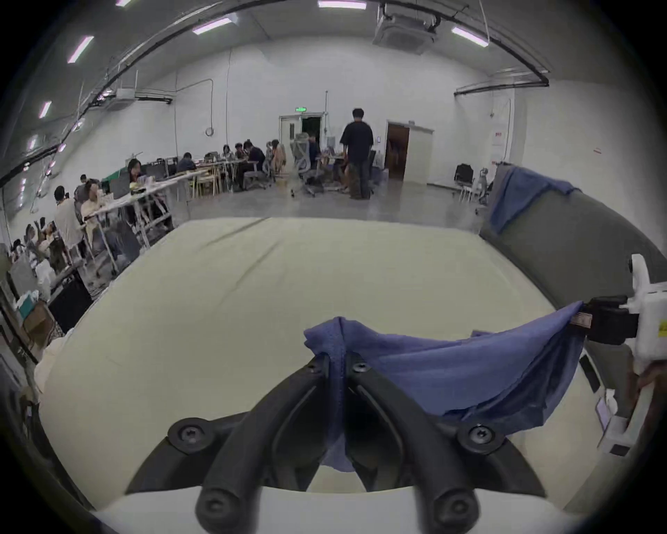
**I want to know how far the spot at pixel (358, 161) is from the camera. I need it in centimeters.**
307 cm

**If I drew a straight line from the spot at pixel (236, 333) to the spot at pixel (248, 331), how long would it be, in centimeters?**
3 cm

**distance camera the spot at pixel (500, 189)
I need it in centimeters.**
82 cm

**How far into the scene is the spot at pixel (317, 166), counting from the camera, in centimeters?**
336 cm

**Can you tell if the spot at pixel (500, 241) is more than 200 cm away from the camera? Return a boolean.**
False

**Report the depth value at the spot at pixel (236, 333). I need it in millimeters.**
434 mm

